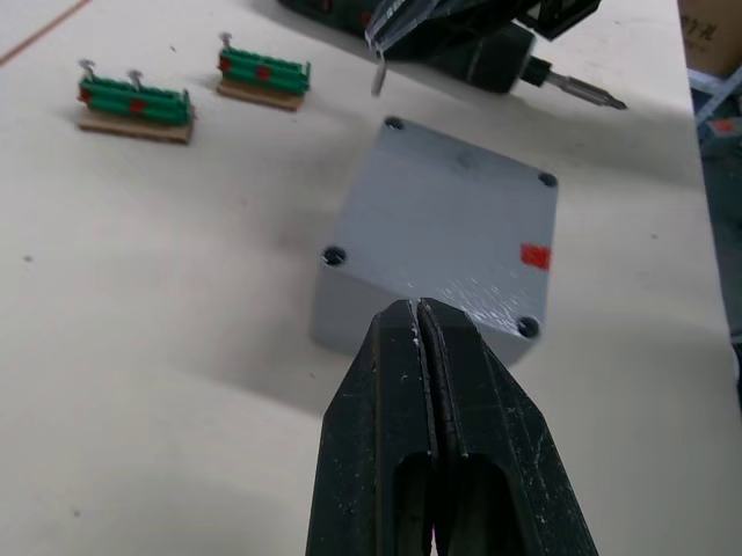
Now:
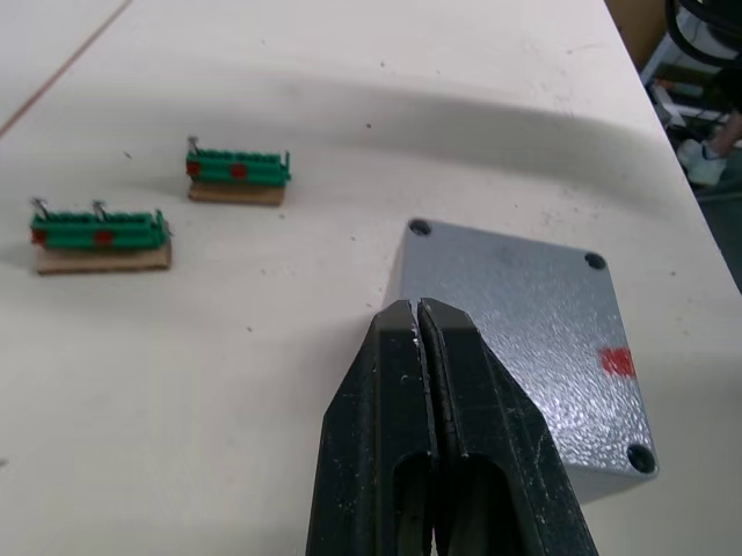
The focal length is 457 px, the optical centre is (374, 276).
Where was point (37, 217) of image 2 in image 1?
[85, 78]
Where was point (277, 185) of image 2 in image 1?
[295, 93]
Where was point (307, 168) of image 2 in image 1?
[328, 84]
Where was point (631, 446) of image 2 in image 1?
[523, 318]
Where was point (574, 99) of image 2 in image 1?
[608, 67]
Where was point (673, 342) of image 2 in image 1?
[632, 292]
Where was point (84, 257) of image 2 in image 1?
[118, 121]
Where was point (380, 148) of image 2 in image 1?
[400, 78]
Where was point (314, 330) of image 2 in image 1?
[299, 214]
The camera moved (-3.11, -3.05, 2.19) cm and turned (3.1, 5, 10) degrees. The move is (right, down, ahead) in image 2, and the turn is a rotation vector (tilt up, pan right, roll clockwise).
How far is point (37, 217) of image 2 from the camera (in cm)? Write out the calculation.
In image 1: (85, 78)
Lens distortion: small
Corrected for the turn = (85, 78) rotated by (-3.1, -5, -10) degrees = (2, 153)
Disparity in y = 153 − 217 = -64 px
Pixels from centre = 153 − 276 = -123 px
Depth = (focal length × move down − pixels from centre × move ahead) / disparity = (457 × (-3.05) − (-123) × 2.19) / (-64) = (-1393.85 − (-269.37)) / (-64) = -1124.48 / (-64) = 17.6 cm
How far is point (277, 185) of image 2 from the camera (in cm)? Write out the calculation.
In image 1: (295, 93)
Lens distortion: small
Corrected for the turn = (295, 93) rotated by (-3.1, -5, -10) degrees = (227, 137)
Disparity in x = 227 − 277 = -50 px
Pixels from centre = 227 − 374 = -147 px
Depth = (focal length × move right − pixels from centre × move ahead) / disparity = (457 × (-3.11) − (-147) × 2.19) / (-50) = (-1421.27 − (-321.93)) / (-50) = -1099.34 / (-50) = 22.0 cm
